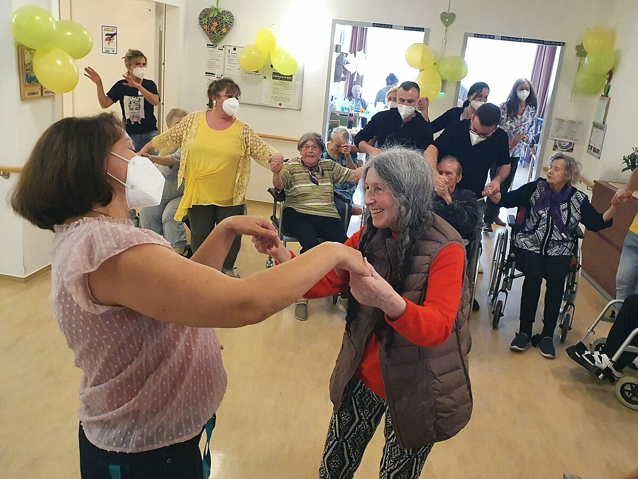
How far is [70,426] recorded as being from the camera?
100 inches

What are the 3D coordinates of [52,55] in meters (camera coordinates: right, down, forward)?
(-1.67, -1.16, 3.54)

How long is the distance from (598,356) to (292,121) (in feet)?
13.0

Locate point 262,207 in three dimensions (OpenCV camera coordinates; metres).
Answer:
(-0.64, -0.36, 6.31)

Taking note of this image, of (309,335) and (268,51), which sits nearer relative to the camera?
(309,335)

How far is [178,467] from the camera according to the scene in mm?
1302

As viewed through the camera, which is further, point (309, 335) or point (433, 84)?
point (433, 84)

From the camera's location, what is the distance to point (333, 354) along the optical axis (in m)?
3.39

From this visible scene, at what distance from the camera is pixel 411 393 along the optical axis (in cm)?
162

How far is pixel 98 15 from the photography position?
5.75 m

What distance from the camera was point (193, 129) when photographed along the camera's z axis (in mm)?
3781

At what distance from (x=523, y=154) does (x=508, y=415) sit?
6.23 meters

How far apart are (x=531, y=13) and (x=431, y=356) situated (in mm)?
5062

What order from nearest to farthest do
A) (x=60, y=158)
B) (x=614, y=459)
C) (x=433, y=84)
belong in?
(x=60, y=158) → (x=614, y=459) → (x=433, y=84)

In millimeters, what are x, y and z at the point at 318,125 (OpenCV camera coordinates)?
(-3, -1232, 6086)

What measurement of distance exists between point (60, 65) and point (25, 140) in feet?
1.90

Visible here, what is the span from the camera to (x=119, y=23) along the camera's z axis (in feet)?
19.2

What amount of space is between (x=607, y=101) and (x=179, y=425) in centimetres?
542

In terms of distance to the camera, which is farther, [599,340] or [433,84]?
[433,84]

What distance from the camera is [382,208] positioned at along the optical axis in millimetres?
1681

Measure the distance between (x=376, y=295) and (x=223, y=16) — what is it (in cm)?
515

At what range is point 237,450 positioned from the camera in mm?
2484

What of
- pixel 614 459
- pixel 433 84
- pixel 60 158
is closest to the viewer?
pixel 60 158
